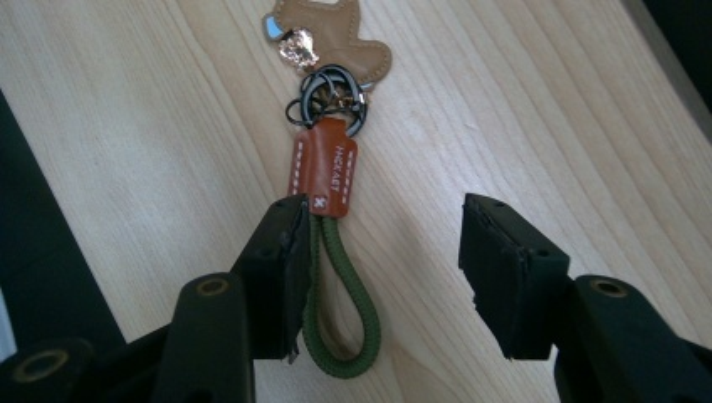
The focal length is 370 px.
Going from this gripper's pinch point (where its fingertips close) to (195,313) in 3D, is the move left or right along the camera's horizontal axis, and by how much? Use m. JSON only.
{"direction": "left", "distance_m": 0.035}

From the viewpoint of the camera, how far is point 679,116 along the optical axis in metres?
0.151

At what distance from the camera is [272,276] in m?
0.070

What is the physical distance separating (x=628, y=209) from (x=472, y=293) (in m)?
0.074

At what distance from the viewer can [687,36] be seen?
0.145 meters

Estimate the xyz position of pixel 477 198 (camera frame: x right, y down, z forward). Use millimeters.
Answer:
(32, -1, 96)

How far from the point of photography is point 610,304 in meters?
0.063

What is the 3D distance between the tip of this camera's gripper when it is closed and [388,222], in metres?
0.042

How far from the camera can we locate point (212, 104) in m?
0.160

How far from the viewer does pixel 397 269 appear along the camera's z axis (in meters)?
0.153

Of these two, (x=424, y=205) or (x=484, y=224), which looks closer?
(x=484, y=224)

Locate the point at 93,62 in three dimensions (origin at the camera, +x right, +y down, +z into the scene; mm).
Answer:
(-118, -62, 163)

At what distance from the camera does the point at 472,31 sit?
6.15 inches

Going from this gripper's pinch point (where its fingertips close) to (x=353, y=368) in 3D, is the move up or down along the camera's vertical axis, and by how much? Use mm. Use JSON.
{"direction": "down", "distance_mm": 59}

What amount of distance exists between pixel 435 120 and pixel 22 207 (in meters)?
0.186

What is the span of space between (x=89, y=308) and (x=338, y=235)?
11.4 cm

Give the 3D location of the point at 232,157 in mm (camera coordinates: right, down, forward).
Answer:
(-53, -19, 158)

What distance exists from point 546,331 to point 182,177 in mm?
147

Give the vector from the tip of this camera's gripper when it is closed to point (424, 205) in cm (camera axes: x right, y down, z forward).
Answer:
(2.0, -0.5, 4.2)

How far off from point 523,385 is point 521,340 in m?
0.096

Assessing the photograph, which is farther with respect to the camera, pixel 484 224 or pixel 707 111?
pixel 707 111

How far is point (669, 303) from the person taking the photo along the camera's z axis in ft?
0.485

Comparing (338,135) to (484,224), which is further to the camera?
(338,135)

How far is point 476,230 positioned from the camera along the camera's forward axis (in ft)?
0.298

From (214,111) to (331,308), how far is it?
3.90 inches
